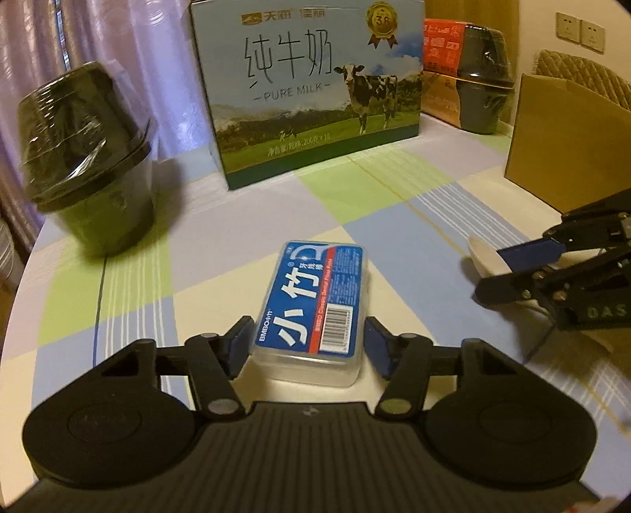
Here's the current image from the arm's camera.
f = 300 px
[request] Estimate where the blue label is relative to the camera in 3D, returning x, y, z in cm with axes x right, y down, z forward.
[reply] [0.1, 2.9, 14.3]
